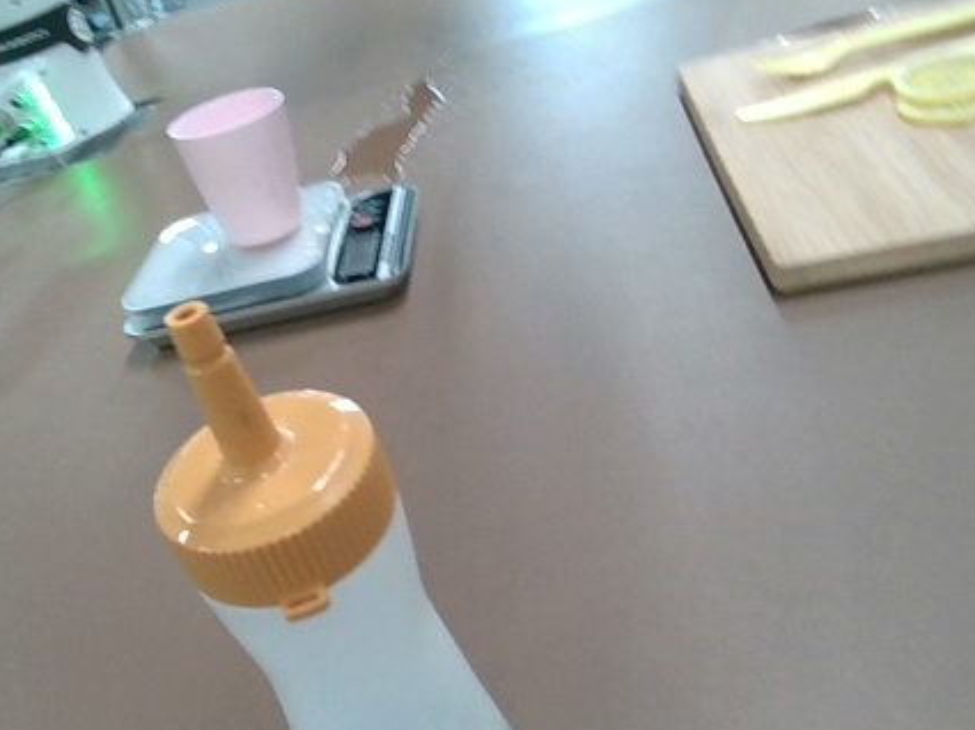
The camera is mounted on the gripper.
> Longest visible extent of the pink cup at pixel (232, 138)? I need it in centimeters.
That's around 10.1 centimetres.
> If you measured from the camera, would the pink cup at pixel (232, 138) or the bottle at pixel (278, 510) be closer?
The bottle sits closer.
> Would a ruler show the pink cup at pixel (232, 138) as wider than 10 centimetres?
No.
